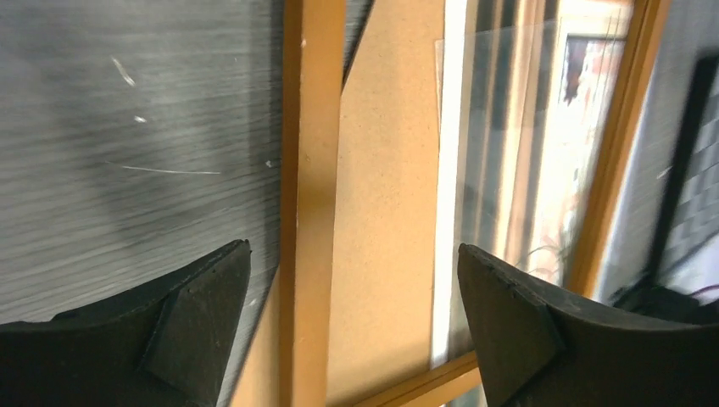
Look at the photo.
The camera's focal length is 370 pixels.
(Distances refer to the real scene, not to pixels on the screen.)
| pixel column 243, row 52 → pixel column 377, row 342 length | 19.7 centimeters |
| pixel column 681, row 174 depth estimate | 47.9 centimeters |
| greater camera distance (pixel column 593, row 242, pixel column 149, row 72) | pixel column 593, row 242 |
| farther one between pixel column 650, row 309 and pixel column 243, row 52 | pixel column 650, row 309 |
